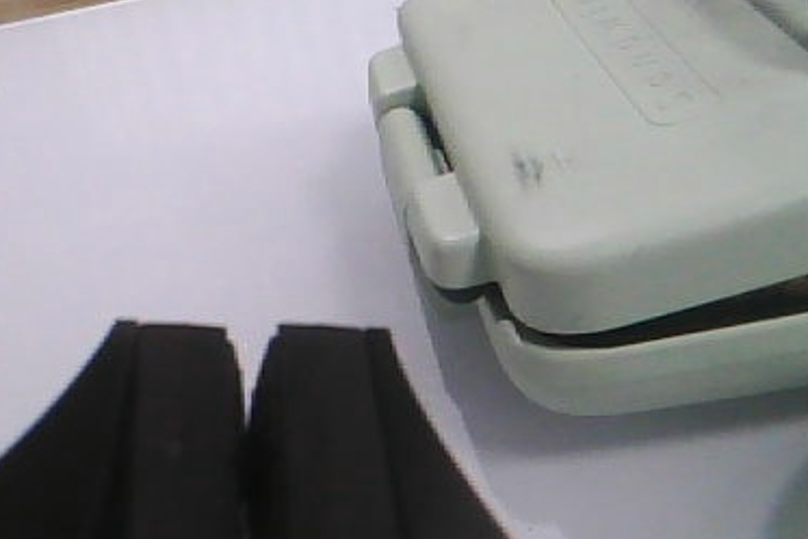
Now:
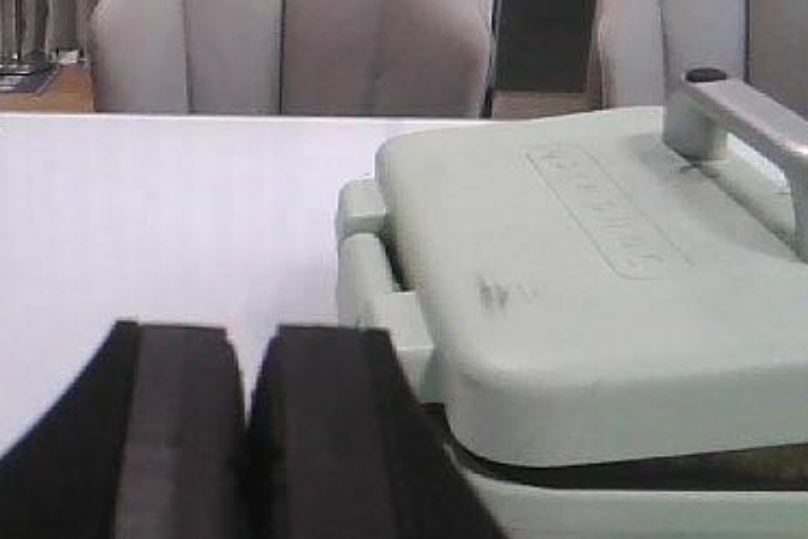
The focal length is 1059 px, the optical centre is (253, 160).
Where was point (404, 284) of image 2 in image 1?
[446, 158]
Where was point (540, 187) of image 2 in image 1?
[562, 30]
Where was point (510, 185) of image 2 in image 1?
[531, 33]
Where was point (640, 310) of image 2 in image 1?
[672, 162]
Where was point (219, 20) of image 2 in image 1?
out of view
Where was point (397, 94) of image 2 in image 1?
out of view
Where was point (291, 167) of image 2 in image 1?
[320, 16]
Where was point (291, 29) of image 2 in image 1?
out of view
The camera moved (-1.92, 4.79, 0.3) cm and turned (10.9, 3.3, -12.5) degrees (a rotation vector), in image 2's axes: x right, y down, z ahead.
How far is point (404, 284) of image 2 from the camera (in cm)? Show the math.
Same point in image 1: (446, 158)
Lens distortion: small
Corrected for the turn = (446, 158) rotated by (-10.9, -3.3, 12.5) degrees = (361, 396)
Parallax in y = 396 − 284 = 112 px
Pixels from centre = 396 − 160 = 236 px
Depth = (focal length × move down − pixels from centre × move ahead) / parallax = (1059 × 4.79 − 236 × 0.3) / 112 = (5072.61 − 70.8) / 112 = 5001.81 / 112 = 44.7 cm
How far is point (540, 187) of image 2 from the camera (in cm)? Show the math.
Same point in image 1: (562, 30)
Lens distortion: small
Corrected for the turn = (562, 30) rotated by (-10.9, -3.3, 12.5) degrees = (496, 294)
Parallax in y = 294 − 187 = 107 px
Pixels from centre = 294 − 160 = 134 px
Depth = (focal length × move down − pixels from centre × move ahead) / parallax = (1059 × 4.79 − 134 × 0.3) / 107 = (5072.61 − 40.2) / 107 = 5032.41 / 107 = 47.0 cm
